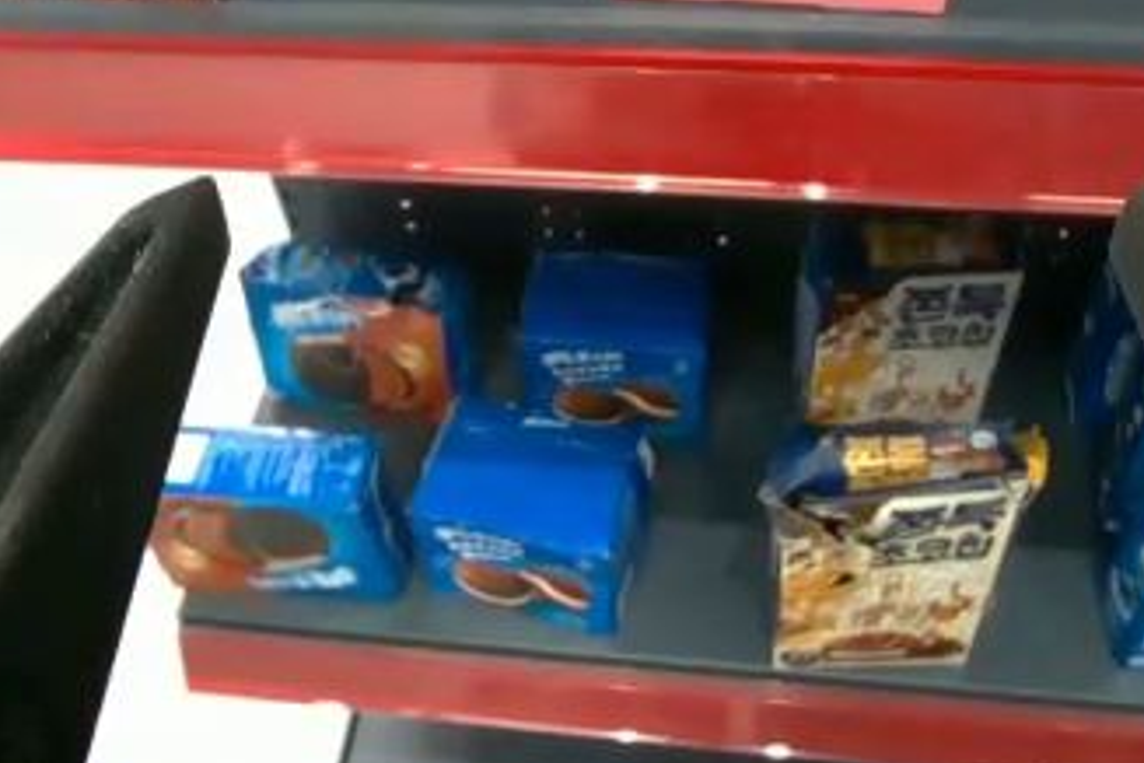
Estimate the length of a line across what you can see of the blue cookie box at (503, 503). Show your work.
Actual size ≈ 11.4 cm
Edges: (420, 483), (637, 537)
Size in pixels = √((637 − 420)² + (537 − 483)²) = 224 px
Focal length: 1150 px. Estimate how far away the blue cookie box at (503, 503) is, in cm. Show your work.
Depth = focal length × actual size / size in pixels = 1150 × 11.4 / 224 = 58.5 cm
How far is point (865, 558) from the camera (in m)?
0.520
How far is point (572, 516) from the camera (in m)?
0.566
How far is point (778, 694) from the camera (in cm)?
59.0
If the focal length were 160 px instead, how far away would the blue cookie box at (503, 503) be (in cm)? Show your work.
Depth = focal length × actual size / size in pixels = 160 × 11.4 / 224 = 8.1 cm
